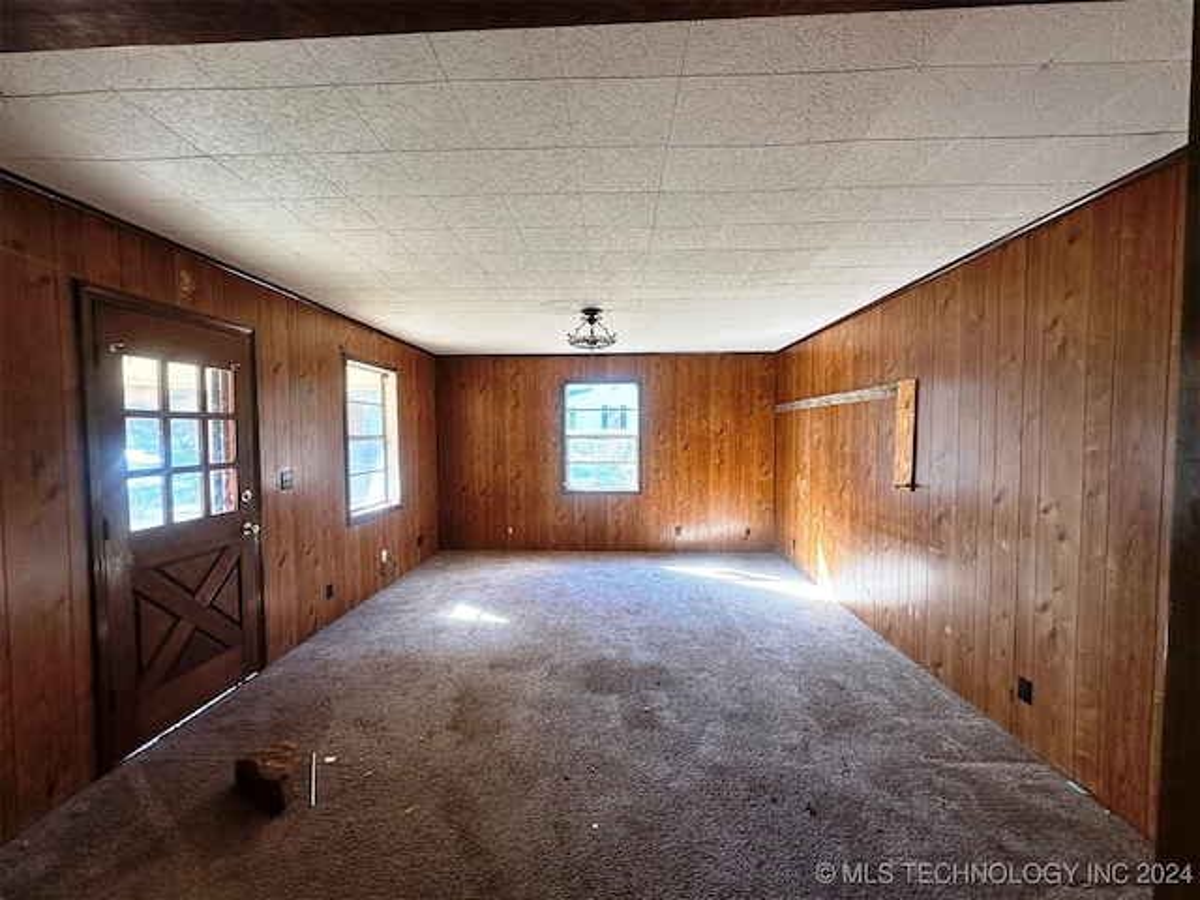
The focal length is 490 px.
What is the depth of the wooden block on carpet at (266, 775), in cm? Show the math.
Edge pixels: (273, 744), (273, 815)
Real span ≈ 28.0 cm
Apparent span = 815 − 744 = 71 px
Depth = focal length × real span ÷ apparent span = 490 × 28.0 ÷ 71 = 193.2 cm
